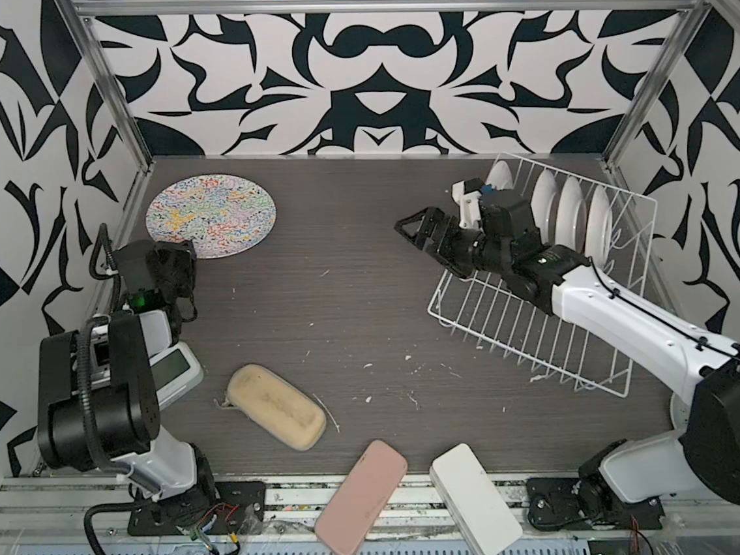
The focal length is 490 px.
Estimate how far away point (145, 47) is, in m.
1.057
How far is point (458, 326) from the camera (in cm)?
84.3
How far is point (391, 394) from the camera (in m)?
0.872
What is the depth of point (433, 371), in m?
0.898
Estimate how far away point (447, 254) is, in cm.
74.1
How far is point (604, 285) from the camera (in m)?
0.565
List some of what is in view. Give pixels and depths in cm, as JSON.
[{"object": "beige glasses case", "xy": [277, 405], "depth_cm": 81.7}]
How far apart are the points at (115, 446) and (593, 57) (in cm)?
111.5
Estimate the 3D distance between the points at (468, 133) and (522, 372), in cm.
60.2
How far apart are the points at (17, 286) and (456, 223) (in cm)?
73.6
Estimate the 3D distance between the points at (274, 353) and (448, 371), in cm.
32.6
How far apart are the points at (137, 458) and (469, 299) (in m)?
0.642
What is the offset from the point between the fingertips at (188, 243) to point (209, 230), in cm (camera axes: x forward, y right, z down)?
3.6, 3.1, -2.4
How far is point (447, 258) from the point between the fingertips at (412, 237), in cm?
10.5
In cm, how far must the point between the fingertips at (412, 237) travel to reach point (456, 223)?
10.7
